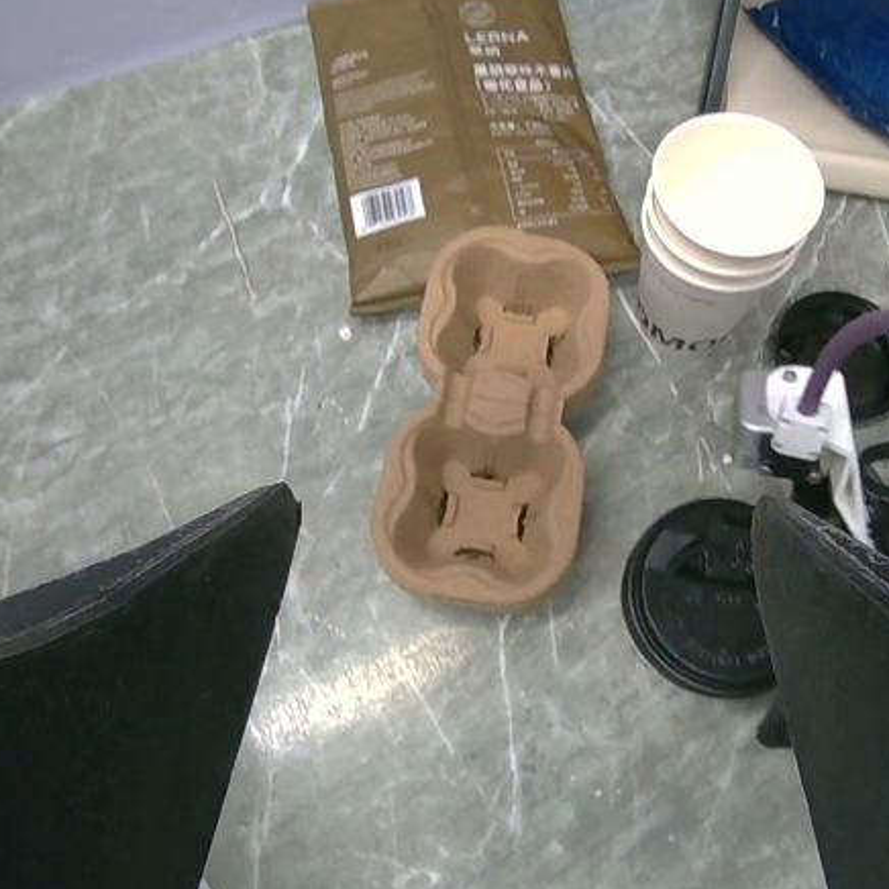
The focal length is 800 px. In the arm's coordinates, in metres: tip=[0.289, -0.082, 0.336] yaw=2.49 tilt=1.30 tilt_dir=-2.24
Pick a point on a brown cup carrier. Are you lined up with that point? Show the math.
Brown cup carrier: at (484, 478)
Spot straight below the gripper: (510, 680)
Gap right in the picture: about -0.018 m
Gap up in the picture: about 0.108 m
Picture right, in the arm's axes = (cos(yaw), sin(yaw)) = (cos(2.49), sin(2.49)) = (-0.795, 0.606)
Picture up, in the arm's axes = (-sin(yaw), cos(yaw)) = (-0.606, -0.795)
Move = gap right * picture right + gap up * picture up = -0.018 * (-0.795, 0.606) + 0.108 * (-0.606, -0.795) = (-0.051, -0.097) m
Goal = tip + move = (0.289, -0.082) + (-0.051, -0.097) = (0.238, -0.179) m
Distance to move = sqrt((-0.051)^2 + (-0.097)^2) = 0.110 m
Lined up (within 0.02 m)? 0.110 >= 0.02, so no
